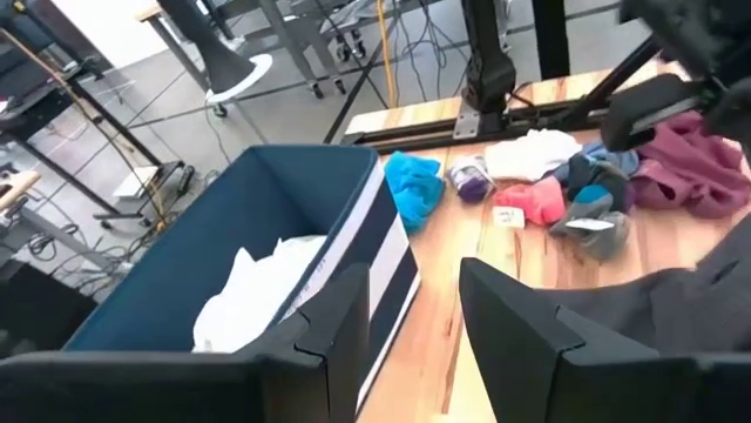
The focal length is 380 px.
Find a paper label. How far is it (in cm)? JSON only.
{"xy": [507, 215], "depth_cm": 61.4}
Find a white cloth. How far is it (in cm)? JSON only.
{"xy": [522, 159], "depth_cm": 62.6}
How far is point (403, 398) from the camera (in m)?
0.509
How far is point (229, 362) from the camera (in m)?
0.034
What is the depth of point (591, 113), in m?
0.687
